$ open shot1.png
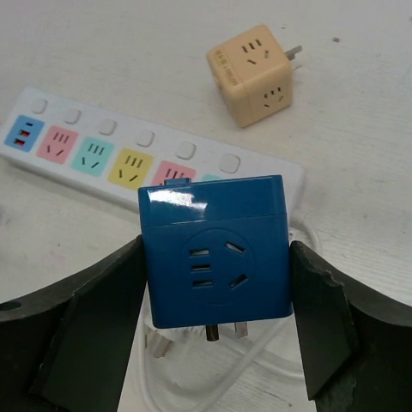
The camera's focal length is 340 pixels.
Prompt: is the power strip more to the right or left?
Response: Left

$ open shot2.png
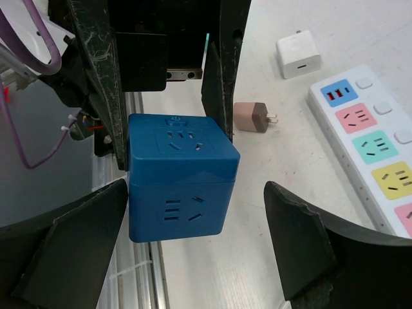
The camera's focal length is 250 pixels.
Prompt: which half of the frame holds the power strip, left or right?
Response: Right

